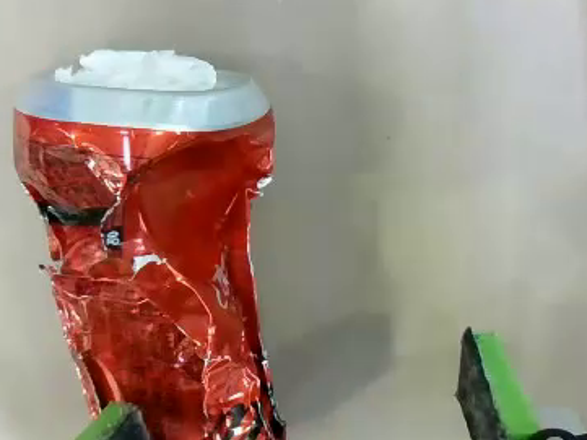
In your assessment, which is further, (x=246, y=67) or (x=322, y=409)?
(x=322, y=409)

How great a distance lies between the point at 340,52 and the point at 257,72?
0.021 m

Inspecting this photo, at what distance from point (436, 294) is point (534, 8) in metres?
0.084

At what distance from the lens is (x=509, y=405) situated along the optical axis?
111 millimetres

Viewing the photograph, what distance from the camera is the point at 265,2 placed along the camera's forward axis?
13.5 centimetres

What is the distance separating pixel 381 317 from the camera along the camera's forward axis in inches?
6.61

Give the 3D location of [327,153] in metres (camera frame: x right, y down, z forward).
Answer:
(0.009, -0.017, 0.149)

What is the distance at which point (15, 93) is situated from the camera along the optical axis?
0.453 feet

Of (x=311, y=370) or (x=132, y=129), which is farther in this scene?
(x=311, y=370)

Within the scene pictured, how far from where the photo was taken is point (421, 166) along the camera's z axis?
0.499ft

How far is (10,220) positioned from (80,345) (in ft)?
0.162

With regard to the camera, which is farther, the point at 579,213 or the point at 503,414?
the point at 579,213

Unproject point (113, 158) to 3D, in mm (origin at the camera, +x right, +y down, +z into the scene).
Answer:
(-31, -11, 99)

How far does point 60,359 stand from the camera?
0.167 m

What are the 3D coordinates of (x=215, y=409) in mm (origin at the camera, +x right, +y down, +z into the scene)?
(-17, 42, 123)

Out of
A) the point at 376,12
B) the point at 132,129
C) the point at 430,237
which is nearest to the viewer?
the point at 132,129

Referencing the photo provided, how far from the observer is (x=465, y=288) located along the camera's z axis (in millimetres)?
167

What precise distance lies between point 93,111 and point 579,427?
0.364ft

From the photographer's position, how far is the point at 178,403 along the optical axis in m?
0.124

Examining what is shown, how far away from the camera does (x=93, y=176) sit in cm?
10.1

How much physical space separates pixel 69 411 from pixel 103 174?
0.109 meters

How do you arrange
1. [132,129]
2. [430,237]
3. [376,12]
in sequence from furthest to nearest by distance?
1. [430,237]
2. [376,12]
3. [132,129]
